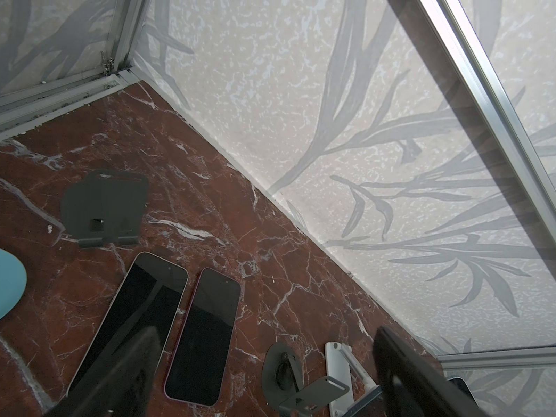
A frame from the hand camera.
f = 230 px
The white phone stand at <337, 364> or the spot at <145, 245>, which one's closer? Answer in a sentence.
I'd say the spot at <145, 245>.

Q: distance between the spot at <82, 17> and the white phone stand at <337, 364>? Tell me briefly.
Looks like 67.8 cm.

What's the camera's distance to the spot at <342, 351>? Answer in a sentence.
The spot at <342, 351> sits about 44.4 cm away.

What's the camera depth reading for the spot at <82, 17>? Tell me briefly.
About 33.2 cm.

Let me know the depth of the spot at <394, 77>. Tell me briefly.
Depth: 38.1 cm.

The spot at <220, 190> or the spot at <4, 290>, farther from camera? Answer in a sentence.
The spot at <220, 190> sits farther back.

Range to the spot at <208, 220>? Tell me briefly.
Estimated at 39.4 cm.

